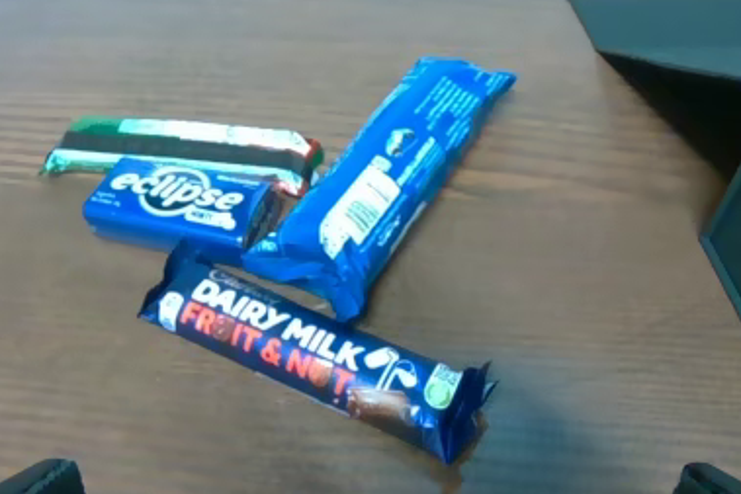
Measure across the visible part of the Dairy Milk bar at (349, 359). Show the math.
True size ≈ 13.8 cm
Edge pixels: (164, 271), (478, 420)
Apparent size = √((478 - 164)² + (420 - 271)²) = 348 px
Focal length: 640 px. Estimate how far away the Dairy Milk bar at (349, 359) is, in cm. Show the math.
Distance = focal length × true size / apparent size = 640 × 13.8 / 348 = 25.4 cm
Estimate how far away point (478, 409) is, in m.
0.231
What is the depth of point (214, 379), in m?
0.249
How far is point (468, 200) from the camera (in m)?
0.315
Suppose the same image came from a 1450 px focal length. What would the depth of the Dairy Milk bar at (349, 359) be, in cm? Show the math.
Distance = focal length × true size / apparent size = 1450 × 13.8 / 348 = 57.5 cm
